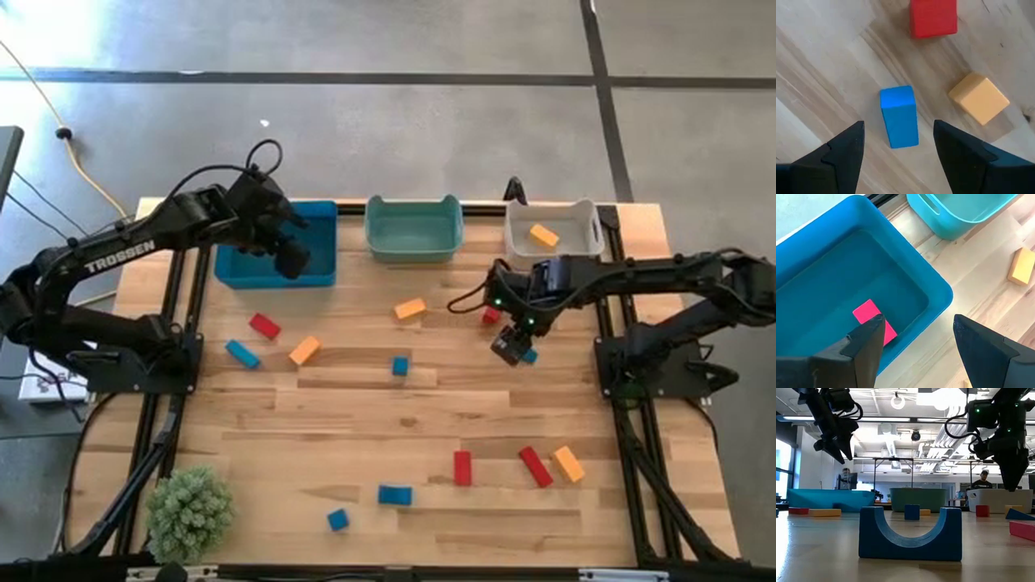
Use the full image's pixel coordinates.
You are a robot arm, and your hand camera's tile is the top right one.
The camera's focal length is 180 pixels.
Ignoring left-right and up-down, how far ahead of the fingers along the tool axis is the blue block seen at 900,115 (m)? Something like 0.044m.
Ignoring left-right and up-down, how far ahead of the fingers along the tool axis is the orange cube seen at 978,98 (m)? Something like 0.034m.
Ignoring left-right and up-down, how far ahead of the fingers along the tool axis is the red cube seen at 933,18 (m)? Something like 0.042m.
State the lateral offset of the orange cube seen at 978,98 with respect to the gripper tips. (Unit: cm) 6.5cm right or so.
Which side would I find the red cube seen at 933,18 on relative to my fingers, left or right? Right!
